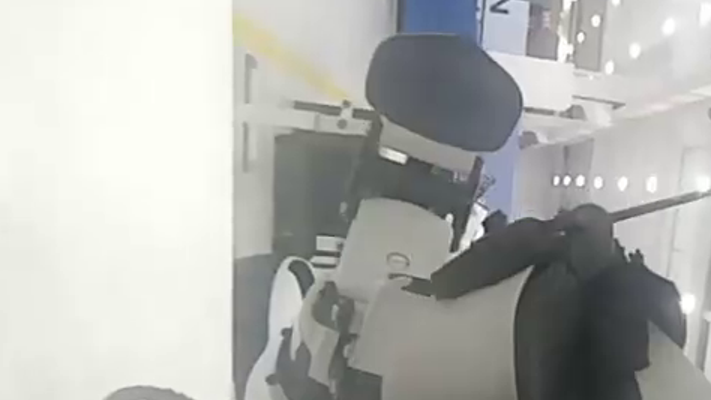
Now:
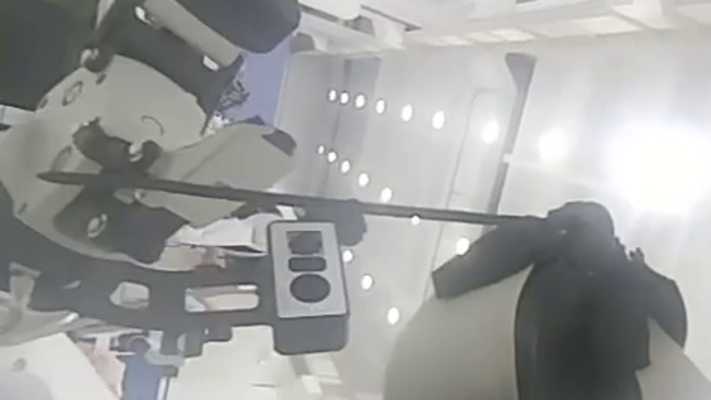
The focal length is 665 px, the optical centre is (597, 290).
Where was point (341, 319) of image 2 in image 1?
hidden
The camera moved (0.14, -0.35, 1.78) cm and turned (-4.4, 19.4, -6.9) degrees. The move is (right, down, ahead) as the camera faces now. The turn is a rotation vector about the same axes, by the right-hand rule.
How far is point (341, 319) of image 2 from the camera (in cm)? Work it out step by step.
In image 1: hidden, so can't triangulate
Estimated depth ≈ 28.8 cm
